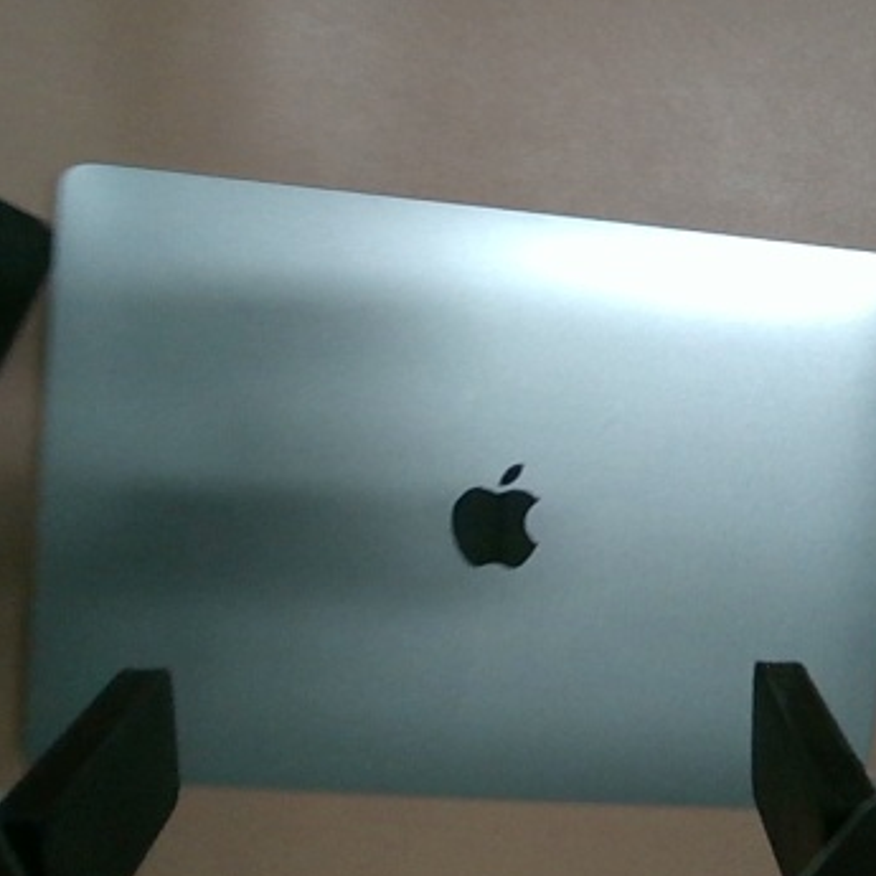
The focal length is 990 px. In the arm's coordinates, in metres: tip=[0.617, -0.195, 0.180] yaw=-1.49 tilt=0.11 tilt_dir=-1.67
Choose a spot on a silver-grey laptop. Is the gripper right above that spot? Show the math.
Silver-grey laptop: pixel (458, 493)
Where the gripper would land: (446, 439)
Offset right in the image ≈ 0.003 m
Offset up in the image ≈ -0.019 m
Image right, in the arm's axes = (cos(yaw), sin(yaw)) = (cos(-1.49), sin(-1.49)) = (0.081, -0.997)
Image up, in the arm's axes = (-sin(yaw), cos(yaw)) = (0.997, 0.081)
Move = offset right * image right + offset up * image up = 0.003 * (0.081, -0.997) + (-0.019) * (0.997, 0.081) = (-0.019, -0.005) m
Goal = tip + move = (0.617, -0.195) + (-0.019, -0.005) = (0.598, -0.200) m
Distance to move = sqrt((-0.019)^2 + (-0.005)^2) = 0.01965 m
Lined up (within 0.02 m)? 0.01965 < 0.02, so yes
